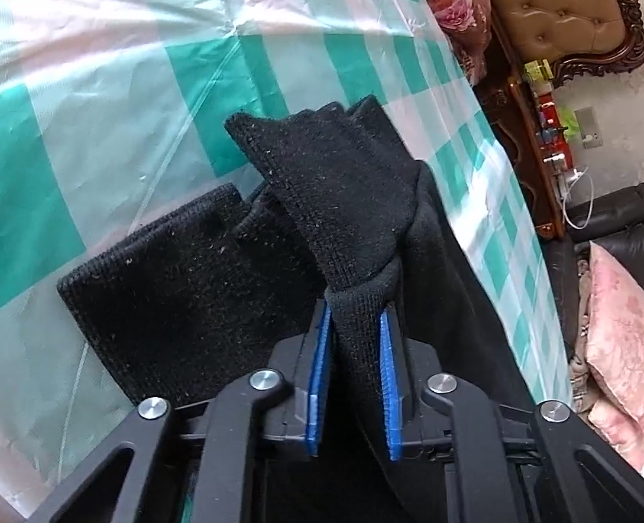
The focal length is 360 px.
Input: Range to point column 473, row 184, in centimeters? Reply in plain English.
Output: The distance between the lens and point column 473, row 184 is 37.8 cm.
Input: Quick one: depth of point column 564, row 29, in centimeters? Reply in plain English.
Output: From the lens, point column 564, row 29 is about 92.7 cm away.
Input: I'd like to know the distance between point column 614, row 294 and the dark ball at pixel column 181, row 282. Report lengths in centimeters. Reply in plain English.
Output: This photo doesn't show any dark ball.
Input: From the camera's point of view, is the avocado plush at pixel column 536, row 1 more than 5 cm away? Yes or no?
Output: This photo doesn't show any avocado plush.
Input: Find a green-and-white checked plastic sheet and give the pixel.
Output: column 61, row 67
